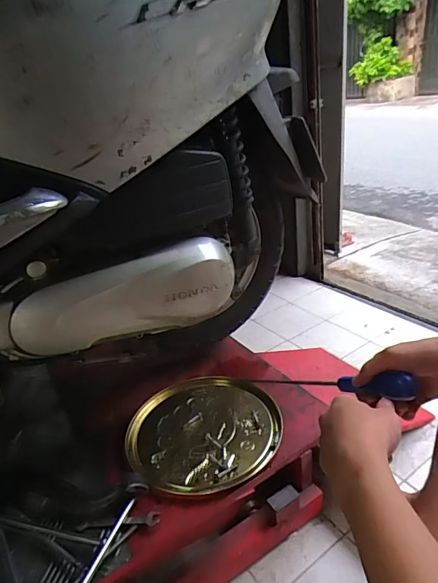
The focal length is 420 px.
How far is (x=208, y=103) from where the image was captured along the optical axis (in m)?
0.54

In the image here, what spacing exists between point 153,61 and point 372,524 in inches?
18.68

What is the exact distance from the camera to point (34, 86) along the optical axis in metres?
0.39

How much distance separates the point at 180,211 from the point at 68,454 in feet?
1.47

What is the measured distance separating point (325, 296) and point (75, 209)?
1425 mm

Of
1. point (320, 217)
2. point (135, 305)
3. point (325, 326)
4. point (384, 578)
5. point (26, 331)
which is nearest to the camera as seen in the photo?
point (384, 578)

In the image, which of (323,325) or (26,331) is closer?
(26,331)

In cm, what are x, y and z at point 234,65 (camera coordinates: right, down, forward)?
(2.1, -30.4, 55.8)

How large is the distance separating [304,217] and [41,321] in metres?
1.45

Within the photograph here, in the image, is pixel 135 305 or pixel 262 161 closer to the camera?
pixel 135 305

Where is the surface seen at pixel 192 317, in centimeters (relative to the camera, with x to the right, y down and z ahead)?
(-4.2, 4.1, 64.9)

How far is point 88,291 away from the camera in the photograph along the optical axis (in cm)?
55.1

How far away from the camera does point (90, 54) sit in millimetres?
412

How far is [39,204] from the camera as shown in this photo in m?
0.41

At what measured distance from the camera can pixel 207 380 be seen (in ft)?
2.72

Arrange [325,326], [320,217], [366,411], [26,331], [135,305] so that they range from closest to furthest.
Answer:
[366,411], [26,331], [135,305], [325,326], [320,217]

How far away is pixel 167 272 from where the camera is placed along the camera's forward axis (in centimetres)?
59.3

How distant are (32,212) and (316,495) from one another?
77.4cm

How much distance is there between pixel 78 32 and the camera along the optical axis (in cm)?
40.2

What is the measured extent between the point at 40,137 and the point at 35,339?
25.4 centimetres

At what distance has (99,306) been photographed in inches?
22.17

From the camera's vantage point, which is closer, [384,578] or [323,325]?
[384,578]

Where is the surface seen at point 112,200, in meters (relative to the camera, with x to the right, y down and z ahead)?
(-0.125, -0.106, 0.485)
